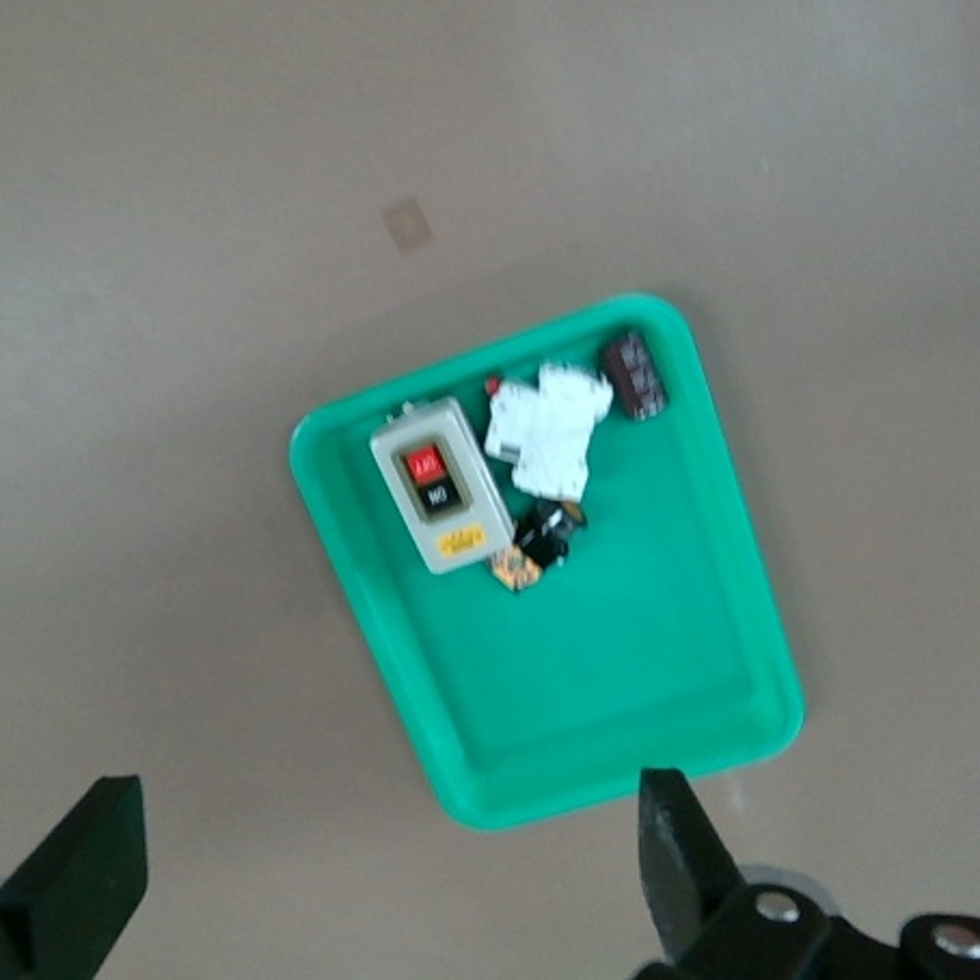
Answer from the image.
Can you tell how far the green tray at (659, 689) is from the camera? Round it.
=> 23 in.
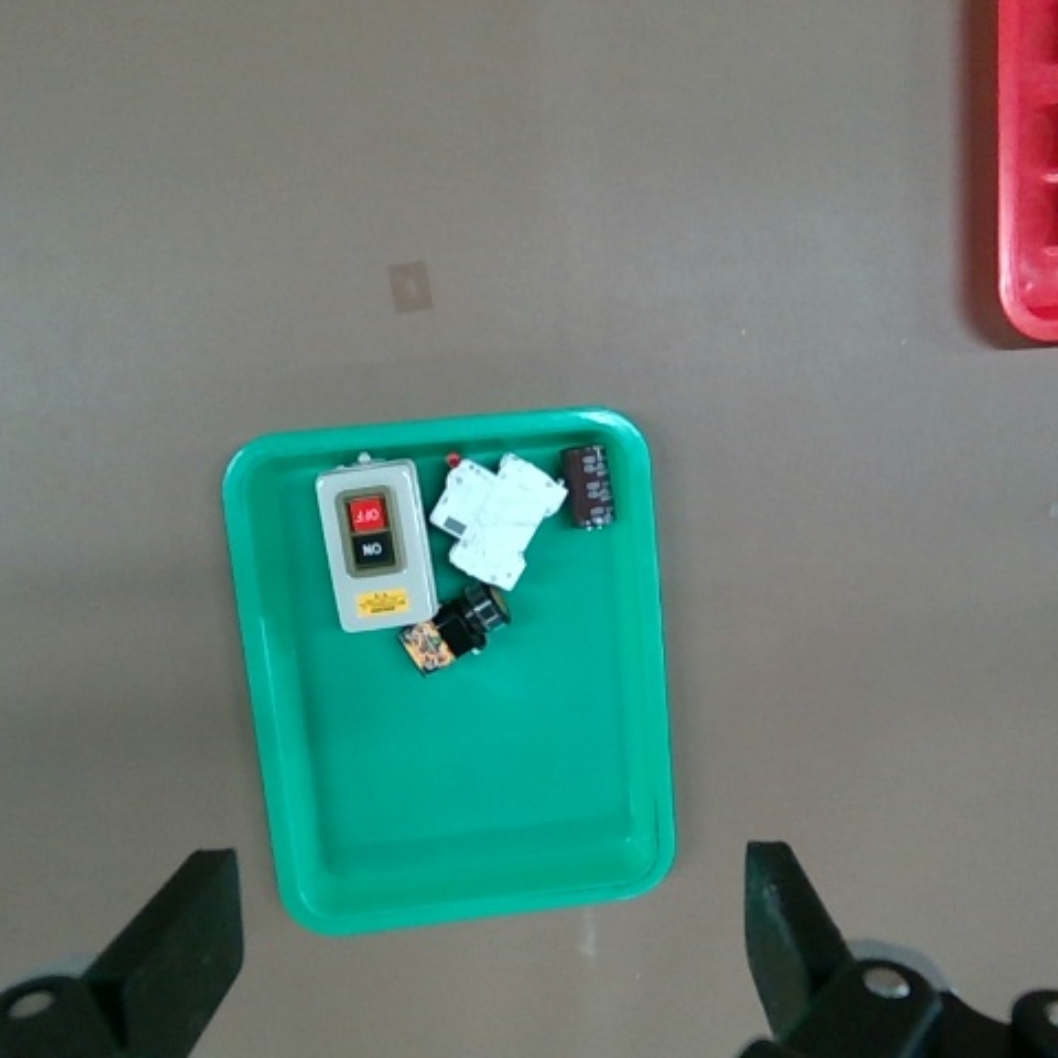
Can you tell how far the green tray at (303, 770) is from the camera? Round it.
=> 22 in.
